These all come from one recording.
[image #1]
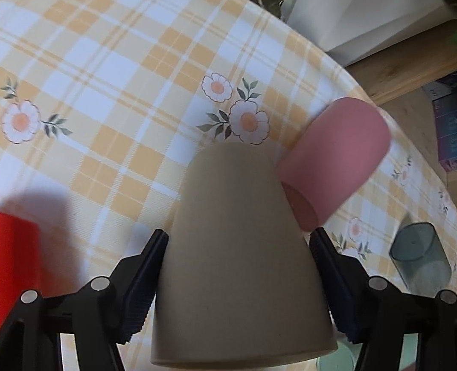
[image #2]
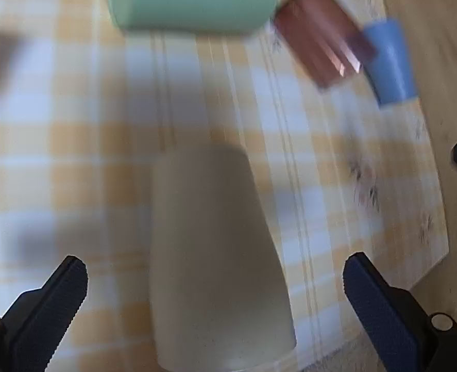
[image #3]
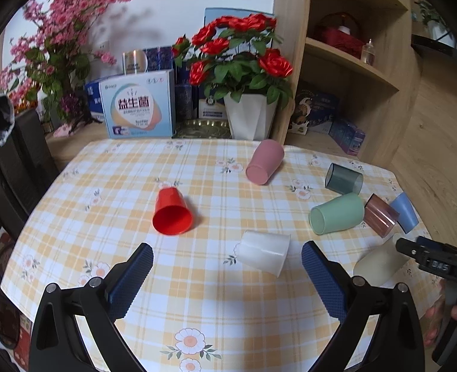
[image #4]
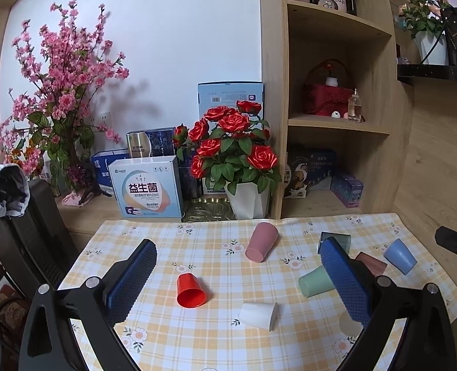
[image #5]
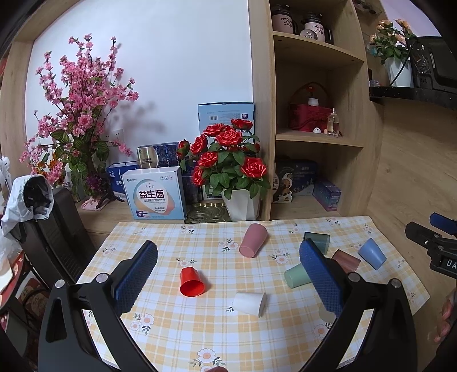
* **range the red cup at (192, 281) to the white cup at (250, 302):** 0.174 meters
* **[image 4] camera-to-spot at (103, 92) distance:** 0.826 meters
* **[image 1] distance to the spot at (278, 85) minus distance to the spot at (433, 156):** -0.225 meters
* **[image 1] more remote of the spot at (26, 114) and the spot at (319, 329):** The spot at (26, 114)
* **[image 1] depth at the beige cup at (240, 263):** 0.080 meters
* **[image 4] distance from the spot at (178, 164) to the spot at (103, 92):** 0.586 meters
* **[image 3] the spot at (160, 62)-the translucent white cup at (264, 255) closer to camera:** The translucent white cup at (264, 255)
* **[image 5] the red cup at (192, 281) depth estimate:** 0.424 meters
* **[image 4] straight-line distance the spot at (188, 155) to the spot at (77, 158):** 0.697 meters
